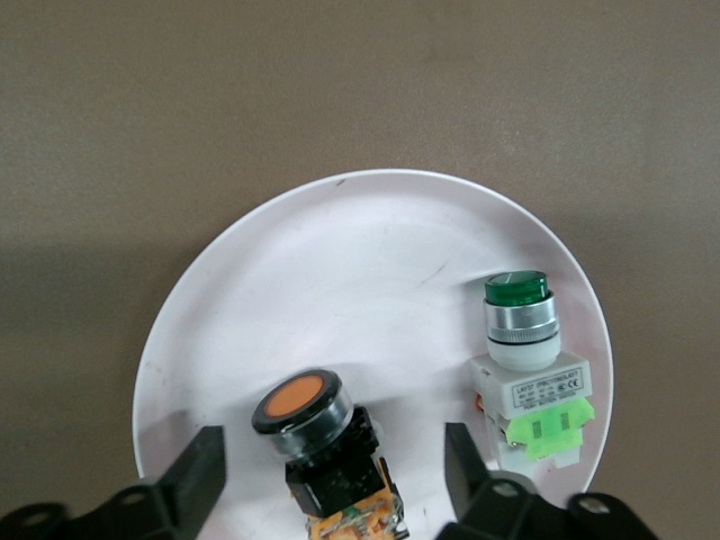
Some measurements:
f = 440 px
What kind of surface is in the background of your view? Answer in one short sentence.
It is a plain, brownish surface.
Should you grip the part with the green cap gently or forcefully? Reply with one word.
Gently
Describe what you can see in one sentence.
Two push-button switches, one with an orange top and one with a green top, are on a round, pale plate, with dark gripper fingers at the bottom of the view.
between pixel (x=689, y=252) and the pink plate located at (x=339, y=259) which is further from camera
Pixel (x=689, y=252).
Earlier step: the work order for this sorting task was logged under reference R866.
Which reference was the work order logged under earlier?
Reference R866
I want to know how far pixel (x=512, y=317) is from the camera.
161 millimeters.
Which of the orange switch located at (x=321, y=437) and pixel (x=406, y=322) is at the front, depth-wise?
The orange switch located at (x=321, y=437).
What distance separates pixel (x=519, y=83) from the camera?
173 millimeters.
